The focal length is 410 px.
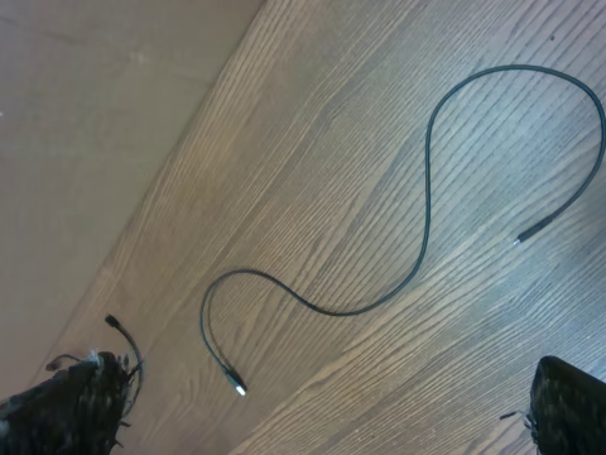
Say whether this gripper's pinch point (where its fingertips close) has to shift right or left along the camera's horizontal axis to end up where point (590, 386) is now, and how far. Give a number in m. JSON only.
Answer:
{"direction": "right", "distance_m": 0.047}

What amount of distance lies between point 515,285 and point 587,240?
76 millimetres

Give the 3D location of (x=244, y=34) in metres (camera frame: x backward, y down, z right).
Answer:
(-0.529, -0.247, -0.074)

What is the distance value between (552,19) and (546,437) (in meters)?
0.393

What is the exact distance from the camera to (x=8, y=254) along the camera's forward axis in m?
0.580

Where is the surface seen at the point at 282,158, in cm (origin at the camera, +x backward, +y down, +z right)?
(-51.9, -8.7, -2.5)

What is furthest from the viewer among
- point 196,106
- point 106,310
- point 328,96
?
point 106,310

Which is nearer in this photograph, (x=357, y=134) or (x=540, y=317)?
(x=540, y=317)

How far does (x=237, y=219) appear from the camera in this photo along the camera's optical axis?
0.567 meters

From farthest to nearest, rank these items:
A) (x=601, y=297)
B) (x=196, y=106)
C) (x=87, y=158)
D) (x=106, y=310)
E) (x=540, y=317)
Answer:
(x=106, y=310) → (x=196, y=106) → (x=87, y=158) → (x=540, y=317) → (x=601, y=297)

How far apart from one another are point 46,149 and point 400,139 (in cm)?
40.2

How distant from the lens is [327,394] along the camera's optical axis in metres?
0.521

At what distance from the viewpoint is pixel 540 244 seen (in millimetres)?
376

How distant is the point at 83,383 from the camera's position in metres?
0.082

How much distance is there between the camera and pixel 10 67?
396 mm

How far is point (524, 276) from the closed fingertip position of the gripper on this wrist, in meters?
0.360

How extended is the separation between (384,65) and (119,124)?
0.330m

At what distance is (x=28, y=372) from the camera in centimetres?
86.9

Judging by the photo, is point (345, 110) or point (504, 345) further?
point (345, 110)

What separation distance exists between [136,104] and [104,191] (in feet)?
0.494

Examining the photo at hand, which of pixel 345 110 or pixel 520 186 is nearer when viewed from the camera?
pixel 520 186

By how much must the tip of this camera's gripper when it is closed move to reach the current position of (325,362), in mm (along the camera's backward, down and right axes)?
(-424, 136, 22)

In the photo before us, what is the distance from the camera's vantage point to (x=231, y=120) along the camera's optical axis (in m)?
0.555

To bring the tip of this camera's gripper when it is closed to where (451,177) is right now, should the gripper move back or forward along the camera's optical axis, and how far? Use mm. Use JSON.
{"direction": "forward", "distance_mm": 319}

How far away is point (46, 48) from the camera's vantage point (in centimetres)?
40.2

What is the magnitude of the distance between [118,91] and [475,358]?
497 millimetres

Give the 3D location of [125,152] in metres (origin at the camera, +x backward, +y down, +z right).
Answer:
(-0.565, -0.101, -0.236)
